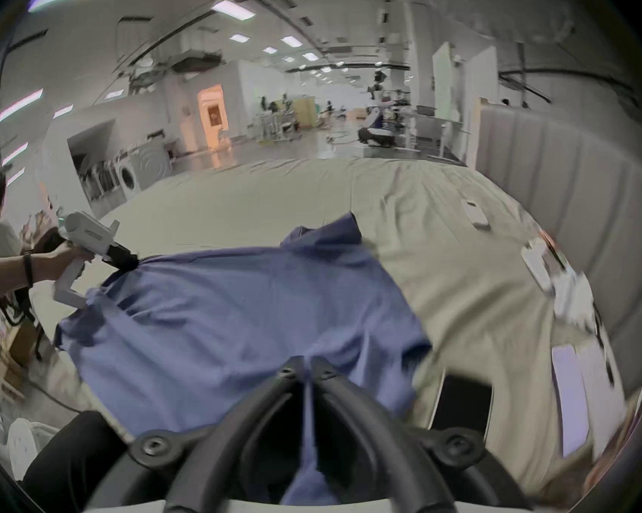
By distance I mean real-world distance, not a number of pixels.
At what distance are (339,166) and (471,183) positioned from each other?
1.900 ft

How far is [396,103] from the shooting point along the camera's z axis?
3.141 m

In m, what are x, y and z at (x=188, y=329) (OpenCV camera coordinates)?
(-0.184, 0.101, 0.250)

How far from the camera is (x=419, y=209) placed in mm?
529

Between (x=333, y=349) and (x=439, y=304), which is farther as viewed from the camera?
(x=439, y=304)

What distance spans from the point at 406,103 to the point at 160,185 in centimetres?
410.7

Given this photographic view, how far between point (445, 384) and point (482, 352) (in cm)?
8.0

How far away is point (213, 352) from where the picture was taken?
0.742ft

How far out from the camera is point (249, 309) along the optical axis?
287 millimetres

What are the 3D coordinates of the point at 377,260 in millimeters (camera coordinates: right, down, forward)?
(99, 6, 365)

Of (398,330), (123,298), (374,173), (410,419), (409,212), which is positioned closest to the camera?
(410,419)

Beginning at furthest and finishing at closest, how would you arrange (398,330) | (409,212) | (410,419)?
1. (409,212)
2. (398,330)
3. (410,419)

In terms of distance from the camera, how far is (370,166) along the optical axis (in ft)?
2.831

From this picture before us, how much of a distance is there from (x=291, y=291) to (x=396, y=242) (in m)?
0.235

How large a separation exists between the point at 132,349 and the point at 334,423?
31.6cm

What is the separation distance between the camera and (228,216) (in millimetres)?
522

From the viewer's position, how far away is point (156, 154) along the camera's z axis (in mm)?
1998

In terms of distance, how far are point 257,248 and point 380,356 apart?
10.95 inches

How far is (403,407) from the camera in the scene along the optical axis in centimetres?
17.6

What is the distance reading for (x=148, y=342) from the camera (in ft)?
0.718

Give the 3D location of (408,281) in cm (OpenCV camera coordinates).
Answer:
(14.1, 3.8, 32.7)

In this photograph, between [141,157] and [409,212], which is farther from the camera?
[141,157]

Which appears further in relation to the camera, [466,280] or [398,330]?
[466,280]
